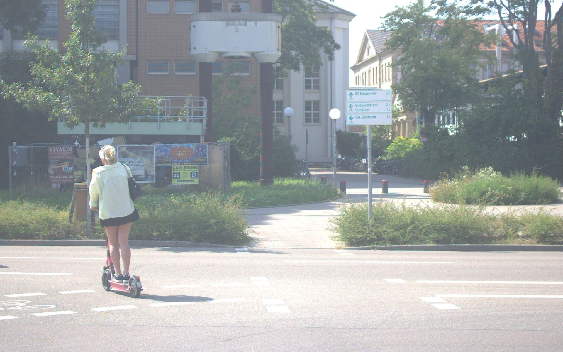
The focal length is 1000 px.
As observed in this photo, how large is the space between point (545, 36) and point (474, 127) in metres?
6.14

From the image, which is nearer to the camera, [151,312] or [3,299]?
[151,312]

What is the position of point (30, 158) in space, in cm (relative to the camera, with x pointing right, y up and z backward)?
(-850, 48, -3430)

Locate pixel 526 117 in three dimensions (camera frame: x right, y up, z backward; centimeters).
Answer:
(1282, 282, -5219)

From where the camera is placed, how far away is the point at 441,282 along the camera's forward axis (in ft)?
47.7

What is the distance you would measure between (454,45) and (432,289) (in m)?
48.6

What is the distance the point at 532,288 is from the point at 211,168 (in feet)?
68.0

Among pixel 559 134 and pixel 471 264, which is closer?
pixel 471 264

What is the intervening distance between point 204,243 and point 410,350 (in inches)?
519

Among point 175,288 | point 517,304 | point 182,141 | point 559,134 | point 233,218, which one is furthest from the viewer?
point 559,134

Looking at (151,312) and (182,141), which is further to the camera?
(182,141)

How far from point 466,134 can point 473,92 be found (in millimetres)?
3411

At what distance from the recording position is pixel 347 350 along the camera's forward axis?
8.79m

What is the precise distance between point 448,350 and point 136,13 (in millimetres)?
53446

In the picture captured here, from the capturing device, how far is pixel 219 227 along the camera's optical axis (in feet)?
71.8

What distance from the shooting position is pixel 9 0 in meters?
39.2

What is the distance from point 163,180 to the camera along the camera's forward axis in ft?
106

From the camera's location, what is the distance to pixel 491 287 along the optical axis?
1407 centimetres

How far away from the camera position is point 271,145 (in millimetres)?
39693

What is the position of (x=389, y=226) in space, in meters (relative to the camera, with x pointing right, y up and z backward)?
(2.35, -1.15, -21.57)

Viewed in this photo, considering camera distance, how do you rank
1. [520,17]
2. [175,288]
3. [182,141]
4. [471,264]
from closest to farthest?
1. [175,288]
2. [471,264]
3. [182,141]
4. [520,17]

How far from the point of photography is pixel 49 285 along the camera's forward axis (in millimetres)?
14101

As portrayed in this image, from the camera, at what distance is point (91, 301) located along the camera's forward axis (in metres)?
12.4
